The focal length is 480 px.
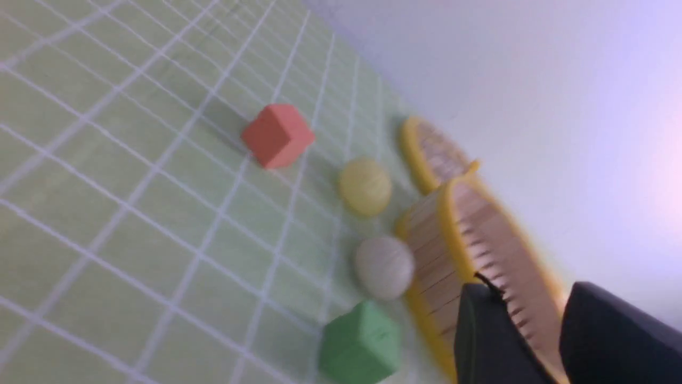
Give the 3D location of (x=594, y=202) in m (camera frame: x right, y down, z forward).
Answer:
(0.475, 0.009, 0.915)

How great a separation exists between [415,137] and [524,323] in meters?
0.262

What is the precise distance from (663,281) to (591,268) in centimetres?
16.4

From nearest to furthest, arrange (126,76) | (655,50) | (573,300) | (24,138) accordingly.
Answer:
(573,300)
(24,138)
(126,76)
(655,50)

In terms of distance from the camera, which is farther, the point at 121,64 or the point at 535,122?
the point at 535,122

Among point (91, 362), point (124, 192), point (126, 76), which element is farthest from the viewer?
point (126, 76)

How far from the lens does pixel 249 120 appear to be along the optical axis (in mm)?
395

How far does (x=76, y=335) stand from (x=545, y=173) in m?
0.840

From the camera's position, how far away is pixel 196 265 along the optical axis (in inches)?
10.33

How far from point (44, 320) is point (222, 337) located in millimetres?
84

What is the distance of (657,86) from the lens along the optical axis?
769 mm

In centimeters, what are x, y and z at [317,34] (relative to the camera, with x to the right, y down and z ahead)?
(-3.6, -22.5, 66.4)

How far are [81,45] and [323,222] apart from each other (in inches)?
8.06

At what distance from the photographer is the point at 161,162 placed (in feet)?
0.954

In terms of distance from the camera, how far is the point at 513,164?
2.858ft

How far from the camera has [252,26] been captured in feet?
1.703

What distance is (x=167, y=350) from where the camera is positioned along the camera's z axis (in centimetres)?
22.1

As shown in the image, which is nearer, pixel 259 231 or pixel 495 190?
pixel 259 231

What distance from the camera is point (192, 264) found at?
0.261 m

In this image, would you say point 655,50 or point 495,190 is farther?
point 495,190

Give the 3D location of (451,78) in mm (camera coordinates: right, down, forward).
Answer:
(174, -195, 783)

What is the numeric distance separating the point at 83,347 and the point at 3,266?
1.74 inches

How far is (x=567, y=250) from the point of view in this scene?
38.89 inches
